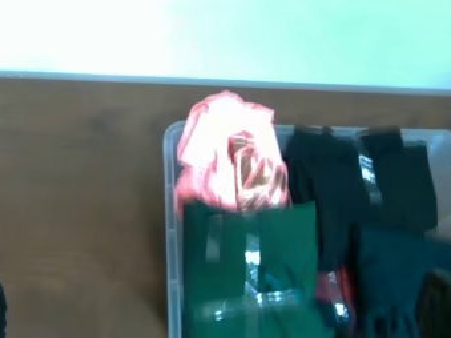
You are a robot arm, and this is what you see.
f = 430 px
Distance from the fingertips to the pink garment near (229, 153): 14.3 in.
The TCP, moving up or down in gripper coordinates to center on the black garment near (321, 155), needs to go 6.1 in down.
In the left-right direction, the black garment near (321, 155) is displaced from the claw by 5.3 in right.
